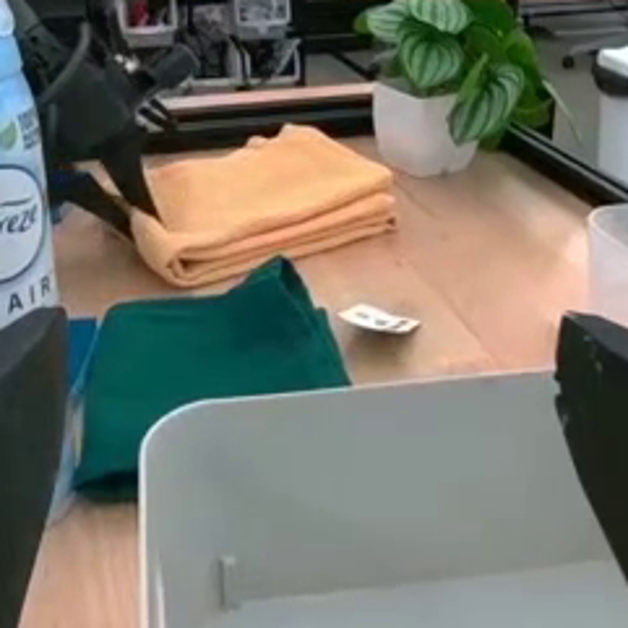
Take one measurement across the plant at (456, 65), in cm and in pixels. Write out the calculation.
Physical span ≈ 9.9 cm
Endpoints: (409, 90), (522, 31)
Span in pixels = √((522 - 409)² + (90 - 31)²) = 127 px
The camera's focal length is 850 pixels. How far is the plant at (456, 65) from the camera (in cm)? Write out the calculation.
Distance = focal length × physical span / span in pixels = 850 × 9.9 / 127 = 66.3 cm
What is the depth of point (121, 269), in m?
0.542
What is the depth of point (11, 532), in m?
0.087
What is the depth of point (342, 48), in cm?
391.8
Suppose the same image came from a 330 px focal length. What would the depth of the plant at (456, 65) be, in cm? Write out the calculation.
Distance = focal length × physical span / span in pixels = 330 × 9.9 / 127 = 25.7 cm
